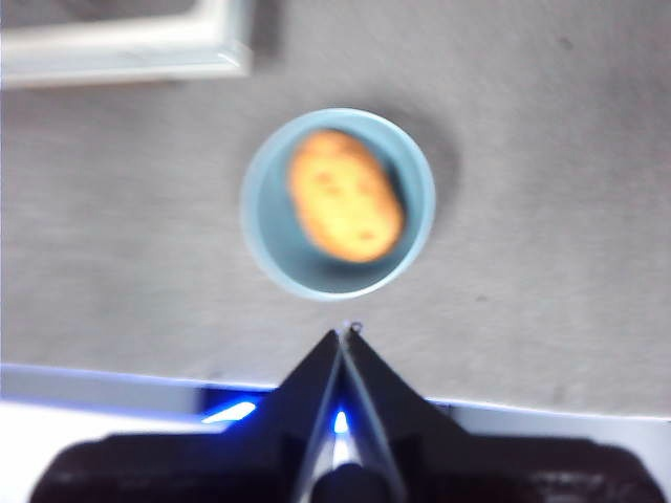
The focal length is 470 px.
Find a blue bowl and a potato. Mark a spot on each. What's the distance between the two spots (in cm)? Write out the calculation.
Blue bowl: at (269, 224), depth ≈ 32.4 cm
Potato: at (345, 195), depth ≈ 29.6 cm
Offset across the image ≈ 5.4 cm
Depth offset = 32.4 - 29.6 = 2.8 cm
Total distance = sqrt(offset across the image^2 + depth offset^2) = sqrt(5.4^2 + 2.8^2) = 6.1 cm
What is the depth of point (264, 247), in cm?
31.2
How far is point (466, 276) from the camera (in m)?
0.337
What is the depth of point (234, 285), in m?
0.372
